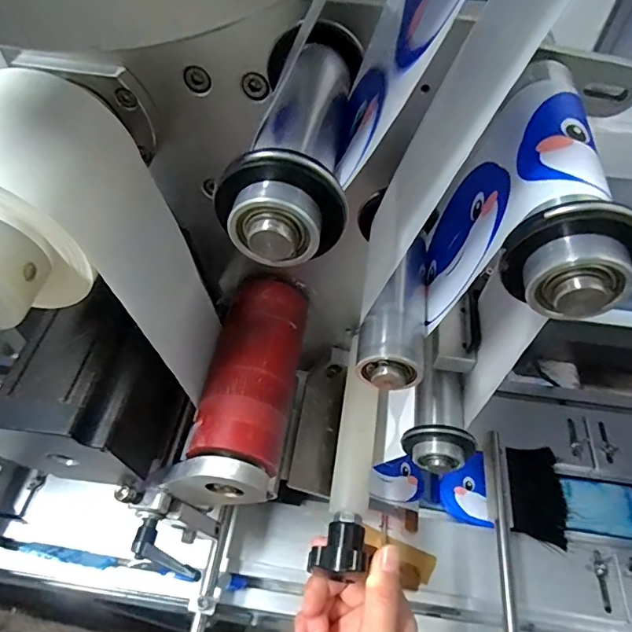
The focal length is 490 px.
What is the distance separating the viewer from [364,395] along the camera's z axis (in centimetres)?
35.8

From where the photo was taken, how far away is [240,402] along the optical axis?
12.02 inches

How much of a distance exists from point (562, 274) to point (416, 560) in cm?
36.0

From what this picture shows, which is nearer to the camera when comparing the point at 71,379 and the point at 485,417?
the point at 71,379

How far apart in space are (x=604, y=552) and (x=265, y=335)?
36.7cm

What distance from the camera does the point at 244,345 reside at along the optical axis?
330 millimetres

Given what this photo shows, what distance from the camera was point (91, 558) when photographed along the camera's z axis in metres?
0.417

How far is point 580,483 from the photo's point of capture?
47.5cm

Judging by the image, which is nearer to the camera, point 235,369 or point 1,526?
point 235,369

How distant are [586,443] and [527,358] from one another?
18.4cm

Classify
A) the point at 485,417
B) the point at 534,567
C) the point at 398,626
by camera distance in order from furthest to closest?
the point at 485,417
the point at 534,567
the point at 398,626

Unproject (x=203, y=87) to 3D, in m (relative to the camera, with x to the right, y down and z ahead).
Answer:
(-0.059, -0.120, 0.256)

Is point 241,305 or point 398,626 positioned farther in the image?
point 241,305

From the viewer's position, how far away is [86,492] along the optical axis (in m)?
0.654

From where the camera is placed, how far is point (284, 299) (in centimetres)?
35.8

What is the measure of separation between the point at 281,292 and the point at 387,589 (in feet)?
0.667

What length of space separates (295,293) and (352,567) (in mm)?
188

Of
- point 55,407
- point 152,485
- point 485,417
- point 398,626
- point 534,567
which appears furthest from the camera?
point 485,417

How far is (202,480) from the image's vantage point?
0.293 metres

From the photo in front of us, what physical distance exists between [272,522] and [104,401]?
236mm

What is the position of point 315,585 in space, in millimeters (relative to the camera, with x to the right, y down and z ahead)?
(0, 173, 314)

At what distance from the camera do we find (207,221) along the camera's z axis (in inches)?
13.19

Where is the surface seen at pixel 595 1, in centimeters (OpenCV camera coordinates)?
(39.8, -44.7, 69.4)
